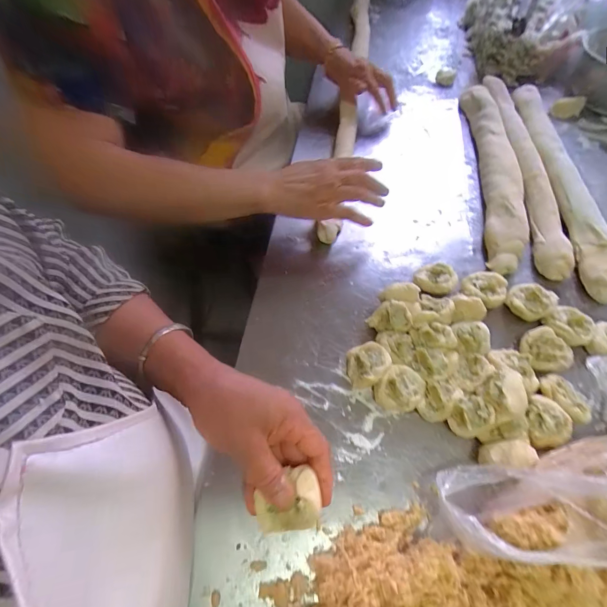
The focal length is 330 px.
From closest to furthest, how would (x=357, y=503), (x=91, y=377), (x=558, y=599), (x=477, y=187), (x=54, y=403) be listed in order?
(x=54, y=403) → (x=91, y=377) → (x=558, y=599) → (x=357, y=503) → (x=477, y=187)

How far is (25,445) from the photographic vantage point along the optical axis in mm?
160

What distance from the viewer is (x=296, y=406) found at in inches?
10.95

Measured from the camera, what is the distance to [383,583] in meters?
0.270

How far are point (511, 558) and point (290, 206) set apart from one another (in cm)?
38.6

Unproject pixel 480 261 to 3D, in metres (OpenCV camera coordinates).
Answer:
(0.248, -0.060, 0.465)

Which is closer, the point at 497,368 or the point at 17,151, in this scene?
the point at 497,368

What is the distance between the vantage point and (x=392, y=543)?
294 mm

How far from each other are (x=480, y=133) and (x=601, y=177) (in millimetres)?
203

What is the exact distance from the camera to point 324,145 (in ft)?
1.893

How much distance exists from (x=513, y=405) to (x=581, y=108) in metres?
0.584

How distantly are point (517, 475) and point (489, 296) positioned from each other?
19.9 centimetres

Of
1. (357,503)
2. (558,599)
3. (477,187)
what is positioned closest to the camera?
(558,599)

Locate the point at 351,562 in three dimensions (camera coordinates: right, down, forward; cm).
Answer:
(4.1, 22.5, 28.7)

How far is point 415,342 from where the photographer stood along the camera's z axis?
37.8cm

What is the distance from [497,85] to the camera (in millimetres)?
609

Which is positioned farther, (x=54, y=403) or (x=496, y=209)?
(x=496, y=209)

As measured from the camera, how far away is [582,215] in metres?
0.463

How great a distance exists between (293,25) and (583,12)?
1.803ft

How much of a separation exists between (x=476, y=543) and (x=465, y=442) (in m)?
0.108

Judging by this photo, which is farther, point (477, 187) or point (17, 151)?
point (477, 187)

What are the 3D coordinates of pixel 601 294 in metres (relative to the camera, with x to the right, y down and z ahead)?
(0.369, -0.011, 0.410)

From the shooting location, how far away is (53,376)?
0.189 meters
